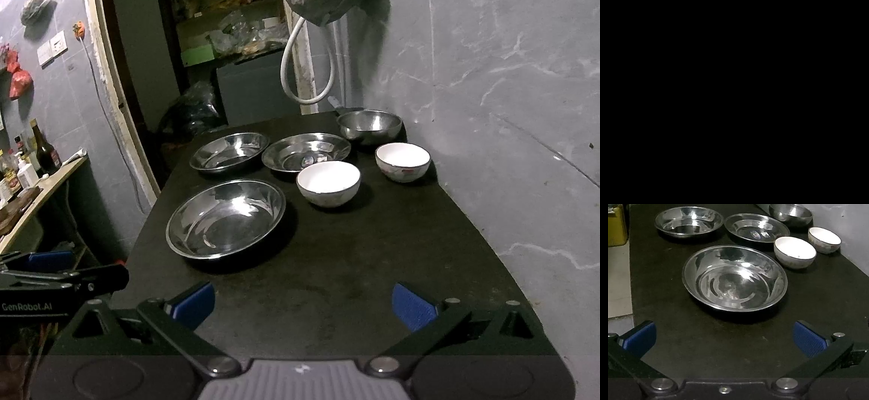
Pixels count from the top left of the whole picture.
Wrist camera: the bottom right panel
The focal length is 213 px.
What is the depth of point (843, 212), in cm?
45.0
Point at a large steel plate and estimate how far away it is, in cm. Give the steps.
Position in the image: (735, 278)
Opposite edges: (682, 274), (787, 283)
Size in the image = √((787 − 682)² + (283 − 274)²) = 105 px
True size ≈ 15.7 cm
Distance from the camera = focal length × true size / size in the image = 213 × 15.7 / 105 = 31.8 cm
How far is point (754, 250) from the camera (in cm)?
37.8
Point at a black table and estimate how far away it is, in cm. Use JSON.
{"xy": [728, 339], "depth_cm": 25.8}
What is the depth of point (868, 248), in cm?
39.9
